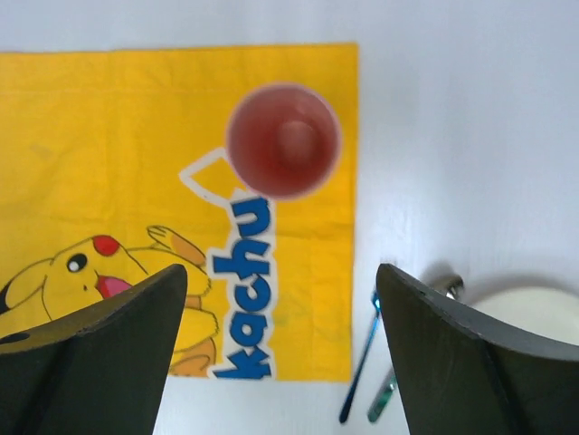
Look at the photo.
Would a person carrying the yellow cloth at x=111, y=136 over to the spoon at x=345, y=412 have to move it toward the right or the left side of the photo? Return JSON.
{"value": "right"}
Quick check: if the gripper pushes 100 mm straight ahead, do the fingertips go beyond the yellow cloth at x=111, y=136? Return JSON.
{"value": false}
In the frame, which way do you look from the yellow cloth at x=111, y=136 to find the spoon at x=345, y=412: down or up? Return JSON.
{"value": "down"}
